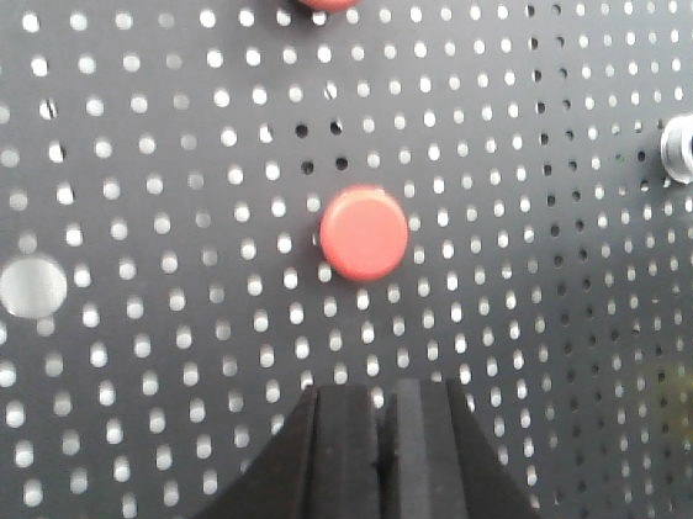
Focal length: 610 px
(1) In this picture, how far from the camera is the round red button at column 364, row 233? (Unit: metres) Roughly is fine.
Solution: 0.26
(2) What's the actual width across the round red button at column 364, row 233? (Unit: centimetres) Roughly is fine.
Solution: 4
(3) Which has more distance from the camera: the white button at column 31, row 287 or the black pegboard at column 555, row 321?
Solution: black pegboard
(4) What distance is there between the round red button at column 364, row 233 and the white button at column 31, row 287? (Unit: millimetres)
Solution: 128
